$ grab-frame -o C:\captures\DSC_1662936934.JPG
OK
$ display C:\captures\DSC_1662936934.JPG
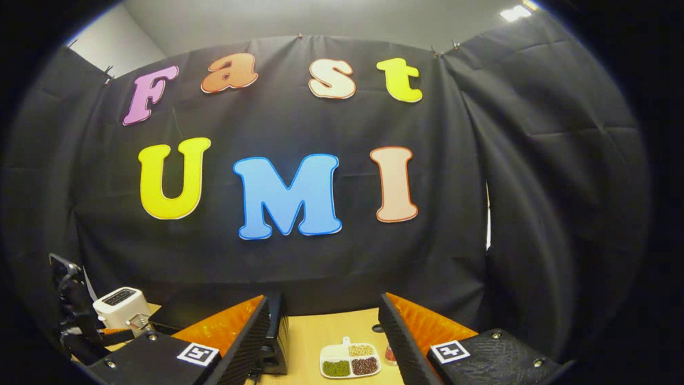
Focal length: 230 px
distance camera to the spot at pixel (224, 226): 636 mm
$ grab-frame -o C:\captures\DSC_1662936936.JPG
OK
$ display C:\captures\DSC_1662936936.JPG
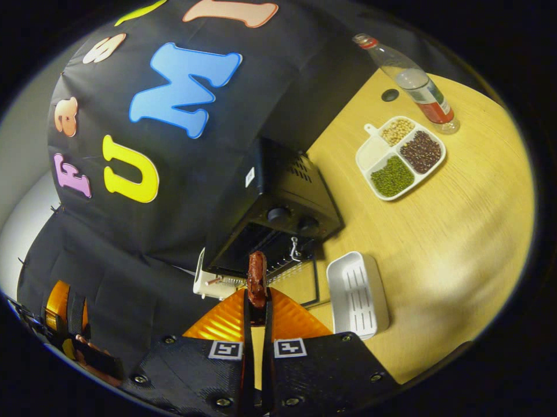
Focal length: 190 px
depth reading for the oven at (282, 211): 289 mm
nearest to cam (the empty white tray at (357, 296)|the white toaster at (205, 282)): the empty white tray
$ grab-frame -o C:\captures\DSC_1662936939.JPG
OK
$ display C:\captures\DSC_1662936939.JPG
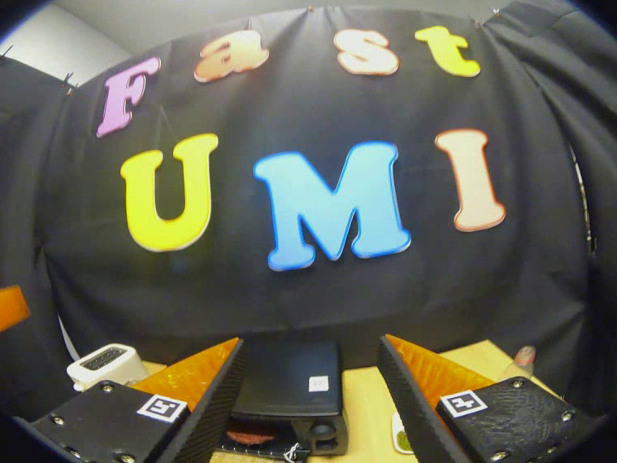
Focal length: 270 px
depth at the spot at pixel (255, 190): 600 mm
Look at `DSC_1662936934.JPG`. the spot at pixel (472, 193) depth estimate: 761 mm
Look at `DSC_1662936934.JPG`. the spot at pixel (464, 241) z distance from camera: 758 mm
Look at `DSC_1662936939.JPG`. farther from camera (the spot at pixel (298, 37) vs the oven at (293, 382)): the spot at pixel (298, 37)
